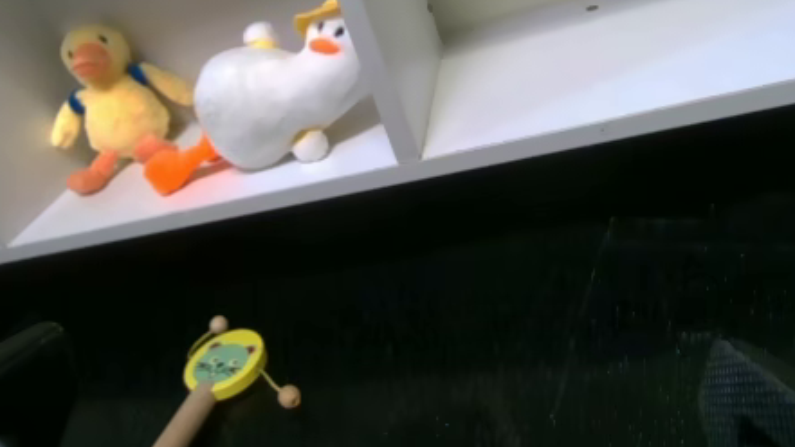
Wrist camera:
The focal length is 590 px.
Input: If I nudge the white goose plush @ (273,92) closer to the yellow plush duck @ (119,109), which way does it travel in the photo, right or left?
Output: left
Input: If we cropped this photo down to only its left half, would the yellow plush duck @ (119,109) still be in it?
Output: yes
